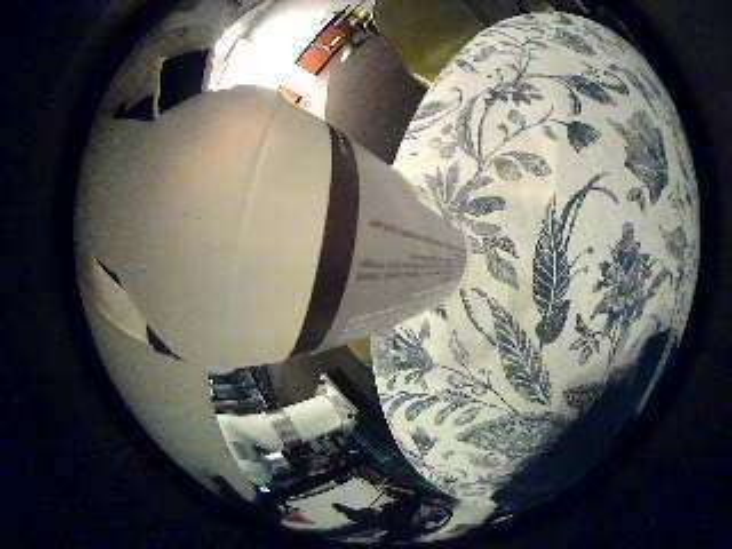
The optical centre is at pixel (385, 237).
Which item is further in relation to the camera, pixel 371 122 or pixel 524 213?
pixel 371 122

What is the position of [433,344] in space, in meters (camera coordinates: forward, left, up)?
(0.140, -0.042, -0.105)

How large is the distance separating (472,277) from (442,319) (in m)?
0.05

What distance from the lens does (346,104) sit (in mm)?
1792

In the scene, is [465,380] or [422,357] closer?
[465,380]

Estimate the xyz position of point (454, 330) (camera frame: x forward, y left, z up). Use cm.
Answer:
(13.1, -5.7, -8.6)

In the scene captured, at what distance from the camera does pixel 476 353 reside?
115 millimetres

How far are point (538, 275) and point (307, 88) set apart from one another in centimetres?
544.2

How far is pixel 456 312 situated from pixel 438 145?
0.542ft

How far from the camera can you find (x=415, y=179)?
0.594 feet

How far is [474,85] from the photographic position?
0.14 meters

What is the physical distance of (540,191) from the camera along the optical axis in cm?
10.4

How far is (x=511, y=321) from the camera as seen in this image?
0.10 m

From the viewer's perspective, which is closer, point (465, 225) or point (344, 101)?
point (465, 225)

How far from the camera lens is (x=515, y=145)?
4.66 inches

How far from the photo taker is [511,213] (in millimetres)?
118

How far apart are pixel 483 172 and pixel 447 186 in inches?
1.43
